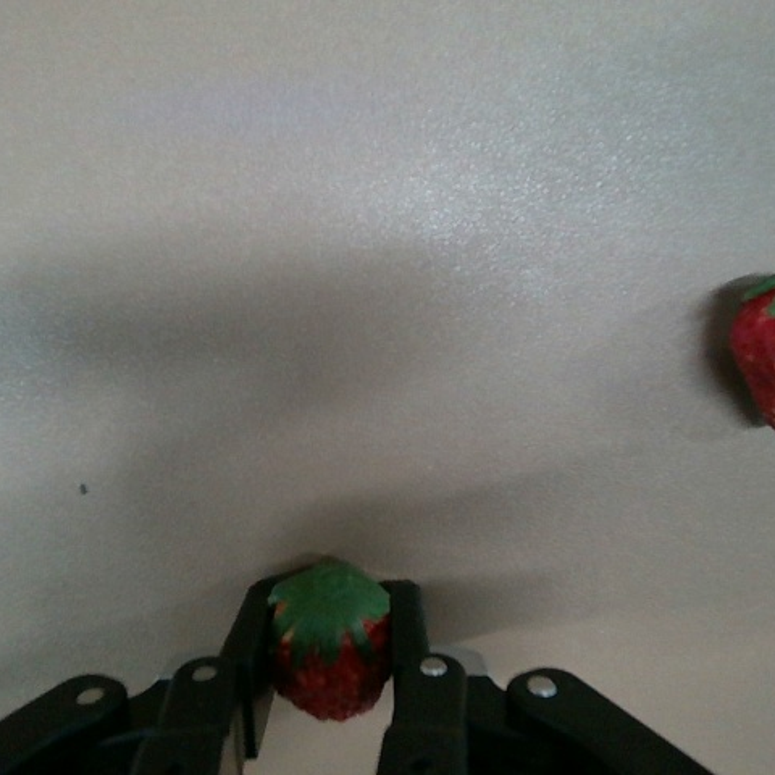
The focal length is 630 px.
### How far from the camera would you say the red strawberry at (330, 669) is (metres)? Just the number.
0.128

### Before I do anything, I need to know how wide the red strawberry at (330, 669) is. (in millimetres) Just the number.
25

